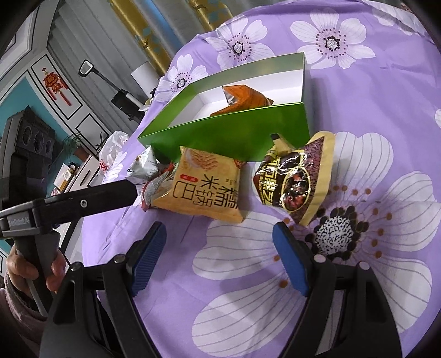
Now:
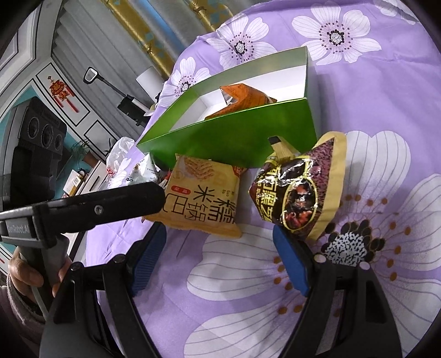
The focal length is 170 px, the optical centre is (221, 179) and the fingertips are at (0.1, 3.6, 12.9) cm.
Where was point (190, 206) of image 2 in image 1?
[198, 192]
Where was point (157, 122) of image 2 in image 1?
[157, 117]
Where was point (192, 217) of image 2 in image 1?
[200, 202]
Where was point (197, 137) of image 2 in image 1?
[200, 132]
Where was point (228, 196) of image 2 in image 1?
[232, 185]
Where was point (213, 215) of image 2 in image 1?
[219, 200]
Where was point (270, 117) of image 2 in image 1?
[270, 117]
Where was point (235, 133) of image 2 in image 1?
[237, 130]
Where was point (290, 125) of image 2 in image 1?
[287, 124]
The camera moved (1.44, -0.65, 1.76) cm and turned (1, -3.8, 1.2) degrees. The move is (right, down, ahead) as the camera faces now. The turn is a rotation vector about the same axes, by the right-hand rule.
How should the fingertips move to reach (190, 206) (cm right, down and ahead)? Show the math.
Same point in image 1: (198, 192)
Lens distortion: small
Corrected for the turn = (198, 192) rotated by (-1, 3.8, -1.2) degrees = (210, 195)
Shift in x = 210 − 190 = 20 px
Pixels from centre = 210 − 221 = -11 px
Depth = (focal length × move right − pixels from centre × move ahead) / shift = (170 × 1.44 − (-11) × 1.76) / 20 = (244.8 − (-19.36)) / 20 = 264.16 / 20 = 13.2 cm
Right of the camera = (x − centre x) × depth / focal length = (190 − 221) × 13.2 / 170 = -2.4 cm
Down from the camera = (y − centre y) × depth / focal length = (206 − 179) × 13.2 / 170 = 2.1 cm
From the fingertips = (right, down, depth) − fingertips = (-2.4, 2.1, 13.2) − (0.1, 3.6, 12.9) = (-2.5, -1.5, 0.3) cm
Between the fingers? maybe
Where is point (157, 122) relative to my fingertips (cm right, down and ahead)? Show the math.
Same point in image 1: (157, 117)
Lens distortion: too large to triangulate
Depth ≈ 29.2 cm
Right of the camera ≈ -12.1 cm
Down from the camera ≈ -11.0 cm
From the fingertips = (right, down, depth) − fingertips = (-12.1, -11.0, 29.2) − (0.1, 3.6, 12.9) = (-12.2, -14.6, 16.3) cm
Between the fingers? no
